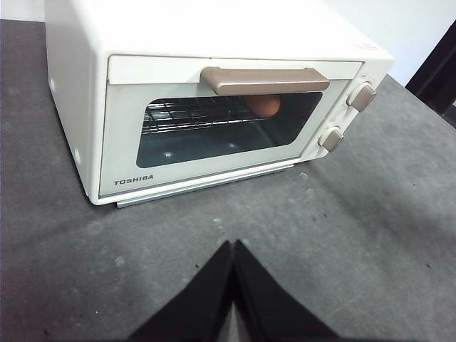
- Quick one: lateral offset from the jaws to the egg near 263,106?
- 0.033 m right.
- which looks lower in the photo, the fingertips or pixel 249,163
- The fingertips.
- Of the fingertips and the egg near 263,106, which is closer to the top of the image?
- The egg near 263,106.
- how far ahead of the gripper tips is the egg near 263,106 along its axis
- Approx. 0.262 m.
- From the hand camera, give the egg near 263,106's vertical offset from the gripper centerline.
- 0.012 m up.
